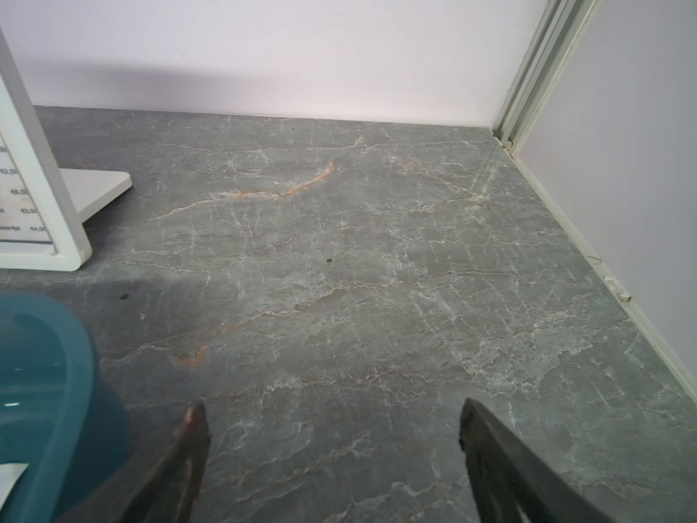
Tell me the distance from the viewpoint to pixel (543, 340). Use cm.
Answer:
20.9
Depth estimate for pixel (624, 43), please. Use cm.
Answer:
31.1
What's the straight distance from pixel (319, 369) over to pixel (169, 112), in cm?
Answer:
36.4
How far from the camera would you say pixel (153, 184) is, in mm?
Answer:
268
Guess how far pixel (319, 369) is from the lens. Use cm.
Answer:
17.8
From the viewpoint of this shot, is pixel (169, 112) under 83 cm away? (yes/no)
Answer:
yes
